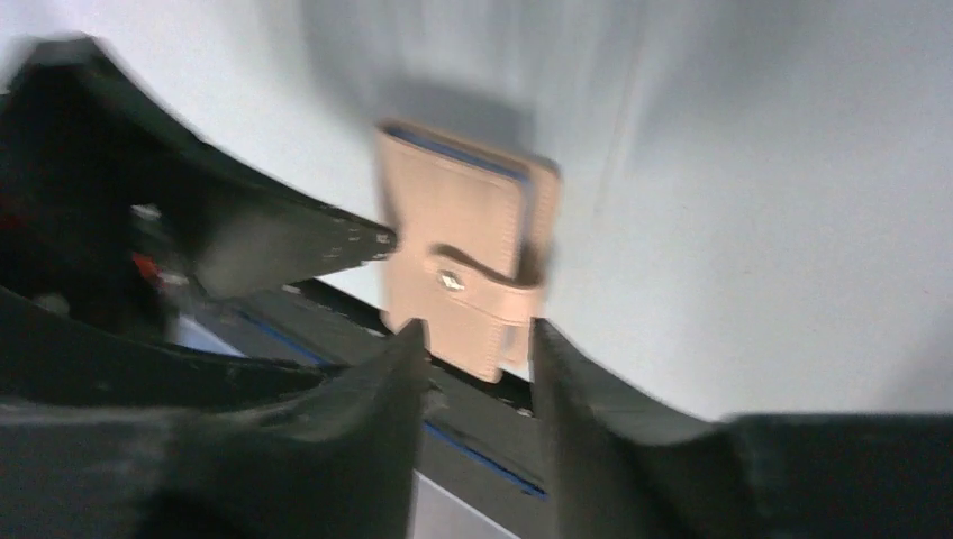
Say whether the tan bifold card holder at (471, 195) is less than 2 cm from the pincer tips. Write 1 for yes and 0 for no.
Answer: 0
